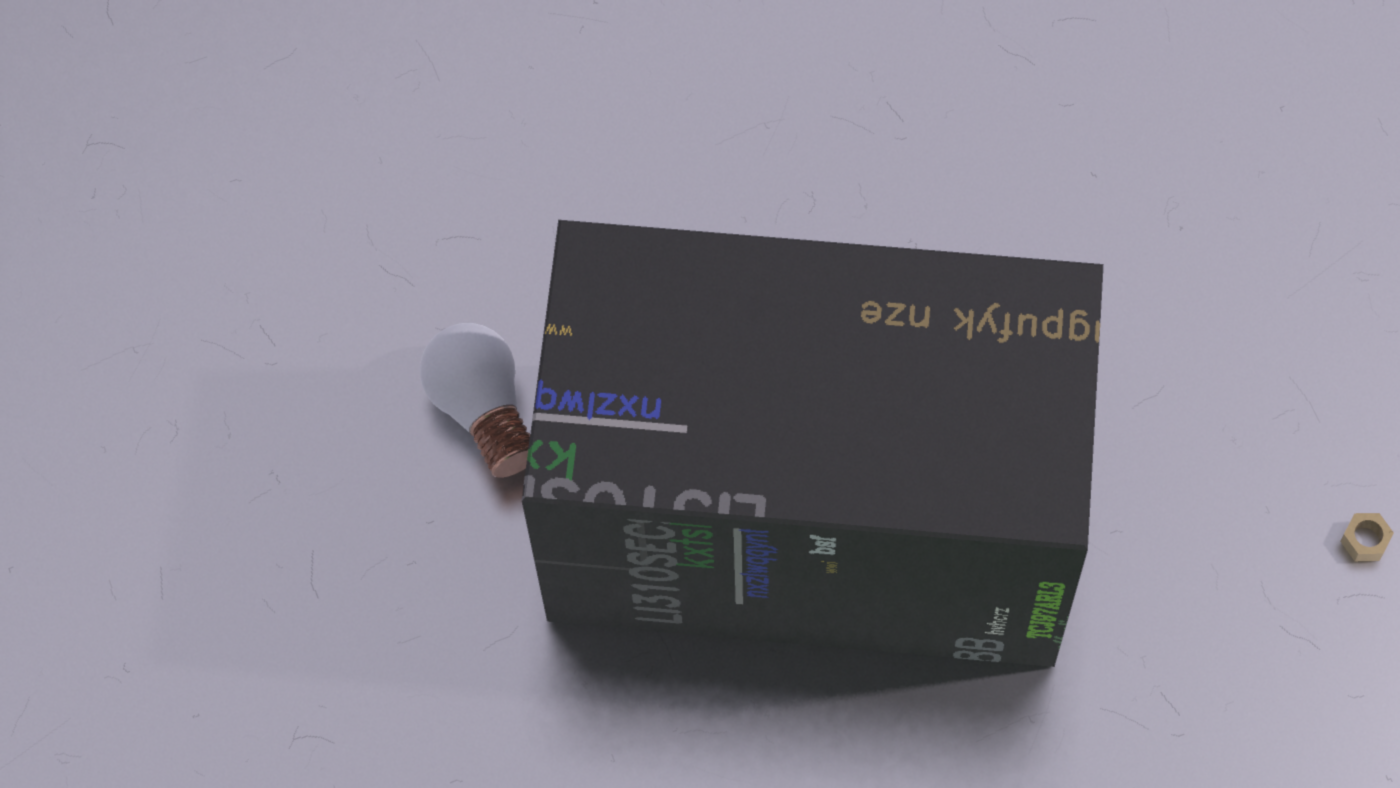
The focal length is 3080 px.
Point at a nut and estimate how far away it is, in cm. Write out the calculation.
Position in the image: (1372, 524)
Edges: (1355, 560), (1379, 513)
Size in pixels = sqrt((1379 - 1355)^2 + (560 - 513)^2) = 53 px
Actual size: about 1.2 cm
Distance = focal length * actual size / size in pixels = 3080 * 1.2 / 53 = 69.7 cm
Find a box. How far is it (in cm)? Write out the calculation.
Position in the image: (813, 441)
Edges: (532, 420), (1092, 466)
Size in pixels = sqrt((1092 - 532)^2 + (466 - 420)^2) = 562 px
Actual size: about 11.2 cm
Distance = focal length * actual size / size in pixels = 3080 * 11.2 / 562 = 61.4 cm
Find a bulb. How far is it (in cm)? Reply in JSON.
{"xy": [478, 392], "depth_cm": 68.6}
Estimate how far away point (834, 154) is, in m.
0.73
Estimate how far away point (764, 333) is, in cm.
62.5
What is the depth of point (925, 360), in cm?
62.2
